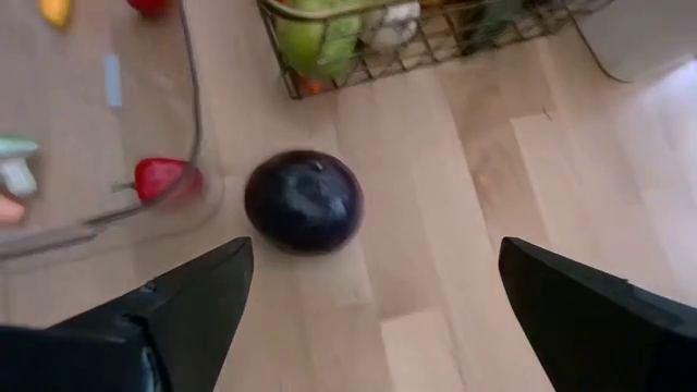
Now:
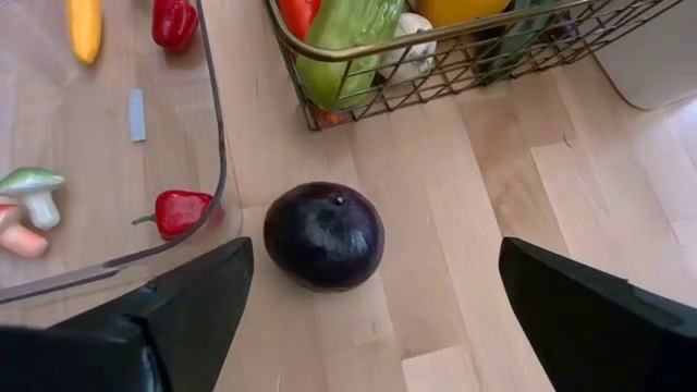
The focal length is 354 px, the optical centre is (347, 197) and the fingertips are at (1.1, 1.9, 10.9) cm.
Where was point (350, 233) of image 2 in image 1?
[328, 198]
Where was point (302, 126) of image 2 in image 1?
[283, 94]
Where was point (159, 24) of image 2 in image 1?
out of view
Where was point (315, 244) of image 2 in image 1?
[294, 209]
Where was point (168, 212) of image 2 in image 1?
[148, 180]
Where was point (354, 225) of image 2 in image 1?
[333, 191]
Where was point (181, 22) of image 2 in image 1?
out of view
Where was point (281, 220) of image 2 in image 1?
[261, 187]
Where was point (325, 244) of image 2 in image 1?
[304, 209]
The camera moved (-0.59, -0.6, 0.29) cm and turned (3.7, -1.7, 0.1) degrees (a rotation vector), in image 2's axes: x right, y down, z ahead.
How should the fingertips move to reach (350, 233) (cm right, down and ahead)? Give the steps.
In image 1: (328, 198)
Lens distortion: small
Without the rotation = (328, 198) rotated by (-3.7, 1.7, -0.1) degrees = (339, 221)
Disparity in y = 221 - 233 = -12 px
Pixels from centre = 221 - 197 = 24 px
Depth = (focal length × move down - pixels from centre × move ahead) / disparity = (354 × (-0.6) - 24 × 0.29) / (-12) = (-212.4 - 6.96) / (-12) = -219.36 / (-12) = 18.3 cm
Right of the camera = (x - centre x) × depth / focal length = (350 - 347) × 18.3 / 354 = 0.2 cm
Down from the camera = (y - centre y) × depth / focal length = (233 - 197) × 18.3 / 354 = 1.9 cm
From the fingertips = (right, down, depth) - fingertips = (0.2, 1.9, 18.3) - (1.1, 1.9, 10.9) = (-0.9, 0.0, 7.4) cm
Would closing now pinch that exact spot? no
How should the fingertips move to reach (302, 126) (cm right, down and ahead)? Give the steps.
In image 1: (283, 94)
Lens distortion: small
Without the rotation = (283, 94) rotated by (-3.7, 1.7, -0.1) degrees = (295, 119)
Disparity in x = 295 - 302 = -7 px, too small to triangulate
Depth by eye ≈ 26.0 cm
Right of the camera = (x - centre x) × depth / focal length = (302 - 347) × 26.0 / 354 = -3.3 cm
Down from the camera = (y - centre y) × depth / focal length = (126 - 197) × 26.0 / 354 = -5.2 cm
From the fingertips = (right, down, depth) - fingertips = (-3.3, -5.2, 26.0) - (1.1, 1.9, 10.9) = (-4.4, -7.1, 15.1) cm
Would closing now pinch that exact spot? no
